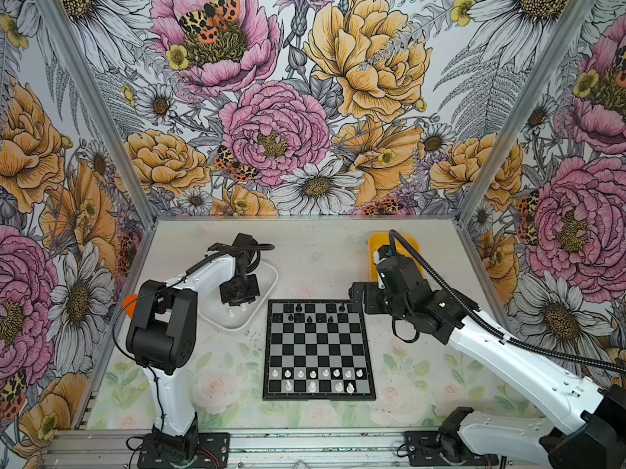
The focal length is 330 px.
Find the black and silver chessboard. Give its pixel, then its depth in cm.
(324, 354), 89.3 cm
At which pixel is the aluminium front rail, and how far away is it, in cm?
(359, 451), 76.6 cm
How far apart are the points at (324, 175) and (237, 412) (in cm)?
77.7
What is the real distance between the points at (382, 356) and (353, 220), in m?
0.56
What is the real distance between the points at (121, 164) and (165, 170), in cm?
13.5
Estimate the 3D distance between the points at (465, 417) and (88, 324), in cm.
95.4
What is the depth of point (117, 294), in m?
1.07
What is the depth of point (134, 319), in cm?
52.7
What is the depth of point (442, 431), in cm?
68.6
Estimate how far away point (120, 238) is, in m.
1.09
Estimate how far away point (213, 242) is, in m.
1.18
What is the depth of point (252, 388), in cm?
84.5
